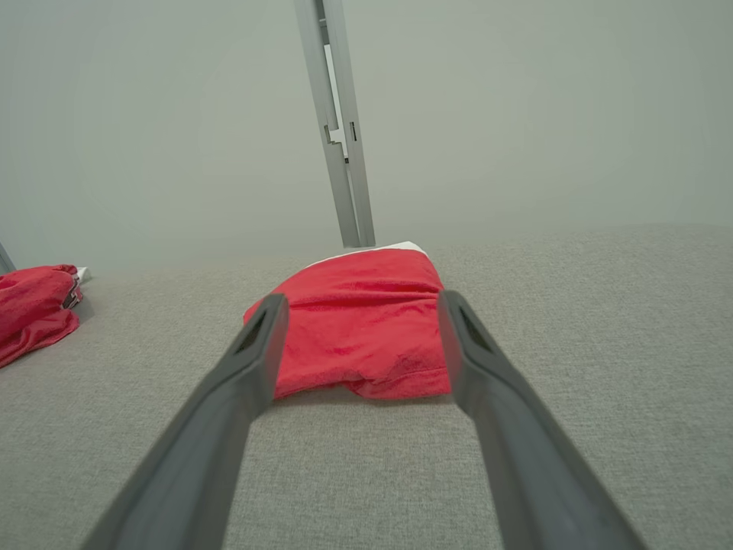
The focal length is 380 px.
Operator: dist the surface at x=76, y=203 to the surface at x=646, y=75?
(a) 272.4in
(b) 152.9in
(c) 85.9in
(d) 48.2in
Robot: (d)
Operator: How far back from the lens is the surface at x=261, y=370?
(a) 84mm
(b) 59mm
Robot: (a)
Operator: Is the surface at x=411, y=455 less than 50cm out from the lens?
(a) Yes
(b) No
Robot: (a)
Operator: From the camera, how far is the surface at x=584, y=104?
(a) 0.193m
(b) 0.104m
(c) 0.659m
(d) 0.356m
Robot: (c)
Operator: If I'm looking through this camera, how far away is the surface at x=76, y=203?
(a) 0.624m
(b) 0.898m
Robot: (b)
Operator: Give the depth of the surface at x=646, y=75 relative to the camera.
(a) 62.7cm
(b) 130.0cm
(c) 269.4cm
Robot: (a)
